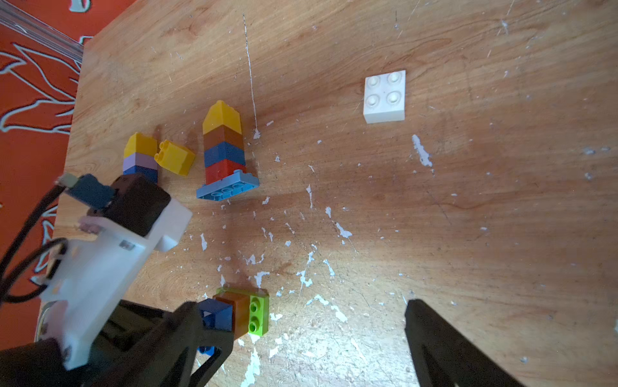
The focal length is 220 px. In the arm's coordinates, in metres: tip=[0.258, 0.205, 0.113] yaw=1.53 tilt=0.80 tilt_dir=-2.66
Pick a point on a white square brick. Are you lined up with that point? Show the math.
White square brick: at (385, 86)
Spot straight below the gripper: (358, 276)
Gap right in the image: about 0.034 m
Gap up in the image: about 0.145 m
Image right, in the arm's axes = (cos(yaw), sin(yaw)) = (cos(1.53), sin(1.53)) = (0.041, 0.999)
Image up, in the arm's axes = (-sin(yaw), cos(yaw)) = (-0.999, 0.041)
Move = gap right * image right + gap up * image up = 0.034 * (0.041, 0.999) + 0.145 * (-0.999, 0.041) = (-0.143, 0.040) m
New position = tip + move = (0.258, 0.205) + (-0.143, 0.040) = (0.115, 0.245) m
Length of the move = sqrt((-0.143)^2 + 0.040^2) = 0.148 m
Lined up (within 0.02 m)? 0.148 >= 0.02, so no
